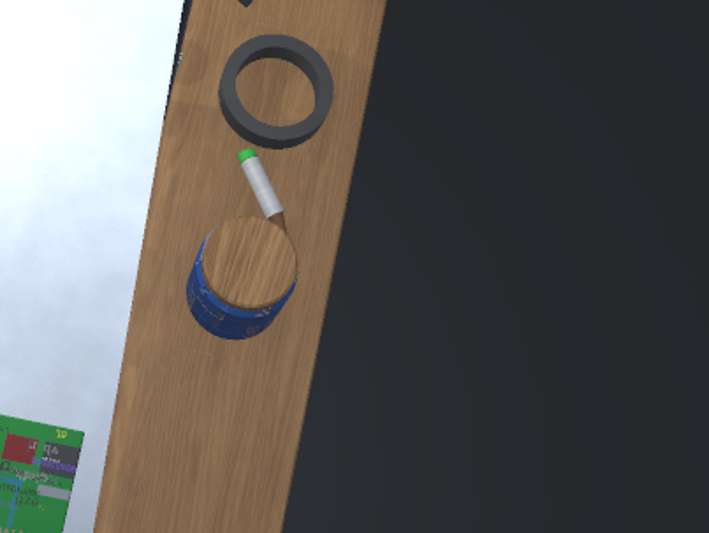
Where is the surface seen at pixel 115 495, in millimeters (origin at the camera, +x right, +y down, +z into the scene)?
(-196, 188, 1116)

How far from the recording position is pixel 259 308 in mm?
1084

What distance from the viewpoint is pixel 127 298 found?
2.646 feet

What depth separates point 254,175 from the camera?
47.37 inches

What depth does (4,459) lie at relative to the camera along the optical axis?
29.04 inches

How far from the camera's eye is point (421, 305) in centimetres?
208.5

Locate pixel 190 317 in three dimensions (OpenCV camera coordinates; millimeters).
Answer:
(-140, 44, 1172)

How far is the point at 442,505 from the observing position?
2006mm

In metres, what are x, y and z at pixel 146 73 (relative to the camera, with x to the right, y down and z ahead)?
(-0.128, -0.120, 0.848)

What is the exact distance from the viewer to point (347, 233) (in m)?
2.091

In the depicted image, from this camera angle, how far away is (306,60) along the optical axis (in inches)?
48.70

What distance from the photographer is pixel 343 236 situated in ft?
6.851
